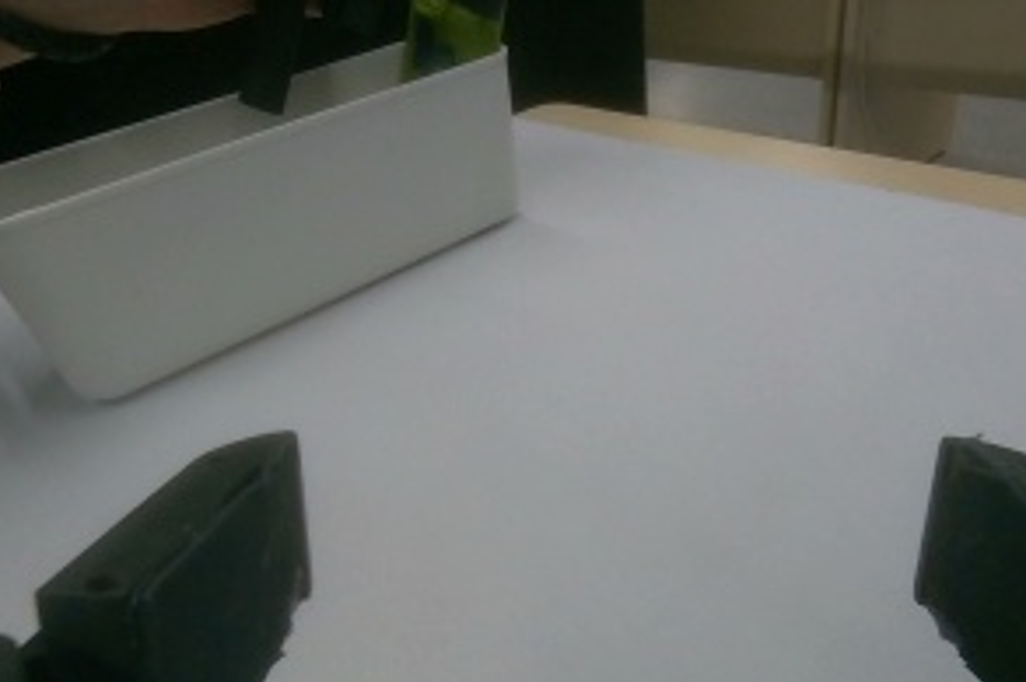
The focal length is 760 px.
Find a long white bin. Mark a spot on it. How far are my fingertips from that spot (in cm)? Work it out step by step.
Where the fingertips would meet: pixel (601, 463), depth ≈ 11.2 cm
Long white bin: pixel (183, 229), depth ≈ 33.8 cm
Forward = object depth - fingertip depth = 33.8 - 11.2 = 22.6 cm
Right of the fingertips ≈ -16.8 cm
Down from the fingertips ≈ -9.1 cm
Total distance = sqrt(forward^2 + right^2 + down^2) = sqrt(22.6^2 + (-16.8)^2 + (-9.1)^2) = 29.6 cm
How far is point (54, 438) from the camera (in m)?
0.34
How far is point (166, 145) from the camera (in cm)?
41.4
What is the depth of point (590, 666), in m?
0.21
